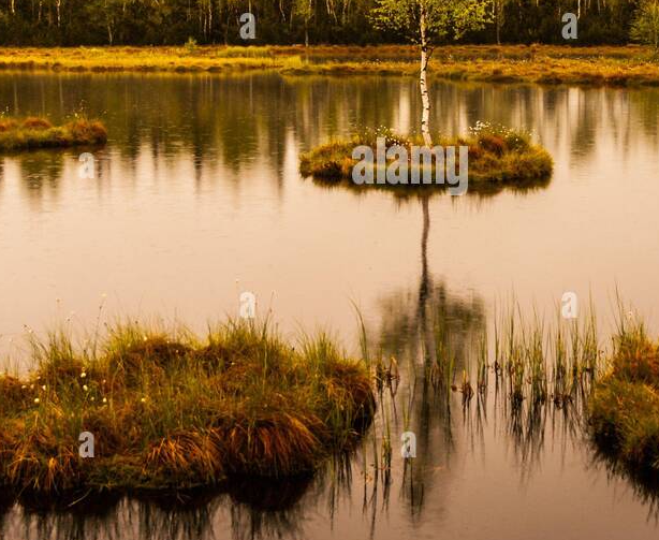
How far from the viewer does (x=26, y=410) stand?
16060mm

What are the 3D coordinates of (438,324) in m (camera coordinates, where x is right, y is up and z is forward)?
(2.17, -1.08, 21.66)

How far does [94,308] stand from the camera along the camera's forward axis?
2298 centimetres

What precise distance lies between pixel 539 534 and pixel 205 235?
63.3 ft

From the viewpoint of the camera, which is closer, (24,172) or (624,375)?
(624,375)

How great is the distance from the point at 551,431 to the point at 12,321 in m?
11.3

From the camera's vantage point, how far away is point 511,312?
864 inches

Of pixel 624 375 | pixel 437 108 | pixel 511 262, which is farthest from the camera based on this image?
pixel 437 108

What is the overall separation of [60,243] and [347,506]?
59.1 ft

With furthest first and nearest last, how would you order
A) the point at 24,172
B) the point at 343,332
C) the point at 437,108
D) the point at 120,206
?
1. the point at 437,108
2. the point at 24,172
3. the point at 120,206
4. the point at 343,332

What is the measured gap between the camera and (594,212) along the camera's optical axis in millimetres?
34268

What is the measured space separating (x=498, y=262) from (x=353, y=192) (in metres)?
12.8

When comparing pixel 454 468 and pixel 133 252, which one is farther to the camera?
pixel 133 252

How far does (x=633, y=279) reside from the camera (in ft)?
83.2

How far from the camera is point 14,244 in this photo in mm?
30078

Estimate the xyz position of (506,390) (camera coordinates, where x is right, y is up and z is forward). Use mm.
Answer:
(2917, -1980, 18013)

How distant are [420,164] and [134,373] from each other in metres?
26.4

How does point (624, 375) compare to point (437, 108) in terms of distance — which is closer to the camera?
point (624, 375)

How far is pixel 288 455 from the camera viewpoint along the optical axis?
1513 centimetres

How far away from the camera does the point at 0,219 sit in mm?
33881

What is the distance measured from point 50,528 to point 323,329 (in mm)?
8452

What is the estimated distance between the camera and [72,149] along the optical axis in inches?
2020

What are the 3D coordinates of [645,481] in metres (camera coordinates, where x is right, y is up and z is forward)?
(4.29, -2.87, 14.75)
